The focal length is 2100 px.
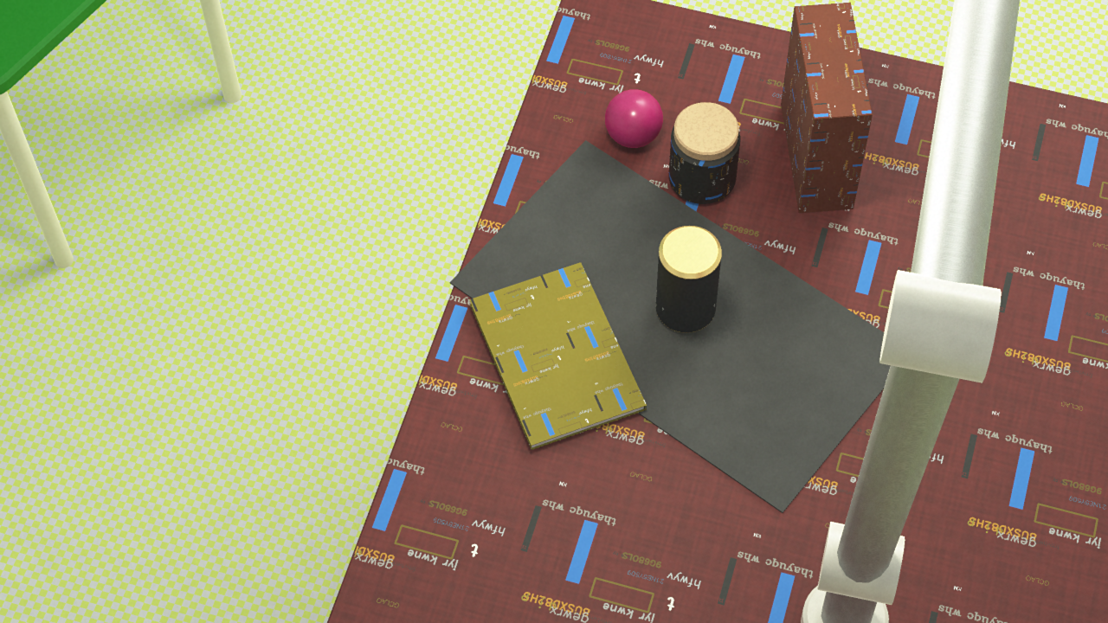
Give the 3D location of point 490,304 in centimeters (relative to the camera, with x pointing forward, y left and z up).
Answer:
(230.4, 7.0, 0.8)

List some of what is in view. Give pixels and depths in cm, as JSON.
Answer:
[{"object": "box", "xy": [825, 107], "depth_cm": 222.4}, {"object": "book", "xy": [557, 356], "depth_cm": 227.0}]

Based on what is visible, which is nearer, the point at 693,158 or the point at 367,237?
the point at 693,158

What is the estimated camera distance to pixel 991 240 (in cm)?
235.4

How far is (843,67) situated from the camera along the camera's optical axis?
7.383 ft

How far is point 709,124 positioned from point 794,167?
12.9 centimetres

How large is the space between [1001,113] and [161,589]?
1.67m

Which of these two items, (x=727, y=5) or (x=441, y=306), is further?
(x=727, y=5)

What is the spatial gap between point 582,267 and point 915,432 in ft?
2.65

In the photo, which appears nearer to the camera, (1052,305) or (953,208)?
(953,208)

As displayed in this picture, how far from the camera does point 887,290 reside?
2.32 meters

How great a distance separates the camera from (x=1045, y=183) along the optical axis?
7.846 ft

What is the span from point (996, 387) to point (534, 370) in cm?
49.8

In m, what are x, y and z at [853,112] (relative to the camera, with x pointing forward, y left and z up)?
(2.220, -0.317, 0.210)

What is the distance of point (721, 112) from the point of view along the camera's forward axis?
2.32 metres

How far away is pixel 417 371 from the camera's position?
3050mm

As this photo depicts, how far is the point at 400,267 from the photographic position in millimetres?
3140

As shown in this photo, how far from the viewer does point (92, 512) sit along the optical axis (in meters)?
2.94
